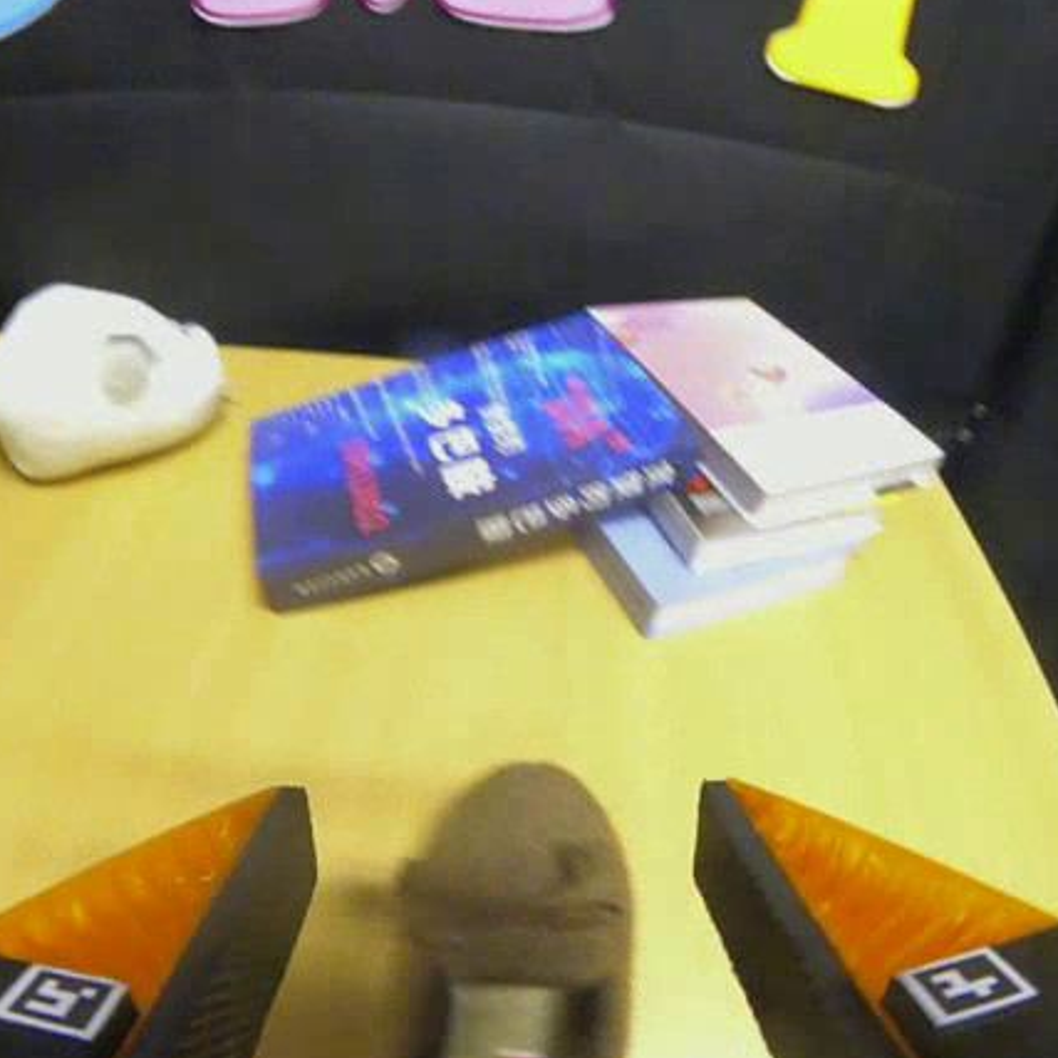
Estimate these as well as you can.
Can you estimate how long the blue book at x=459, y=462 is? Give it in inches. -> 10.5in
